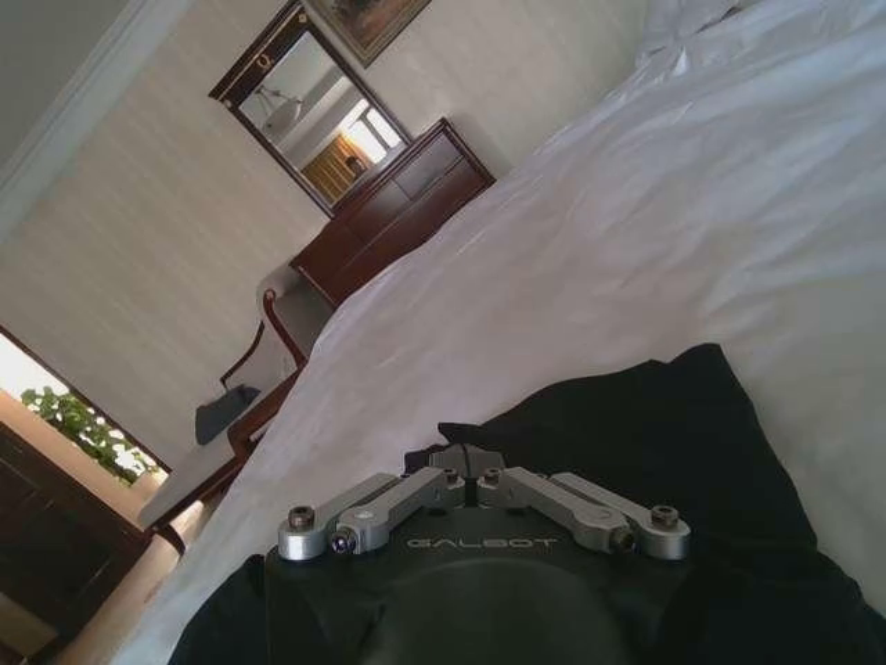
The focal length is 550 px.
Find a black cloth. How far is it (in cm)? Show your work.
Location: (213, 416)
Edges: (195, 431), (250, 387)
Apparent size = √((250 - 195)² + (431 - 387)²) = 70 px
Physical size ≈ 45.5 cm
Depth = focal length × physical size / apparent size = 550 × 45.5 / 70 = 357.5 cm
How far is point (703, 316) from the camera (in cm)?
31.6
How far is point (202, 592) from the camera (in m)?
0.516
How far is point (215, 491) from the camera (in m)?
3.589
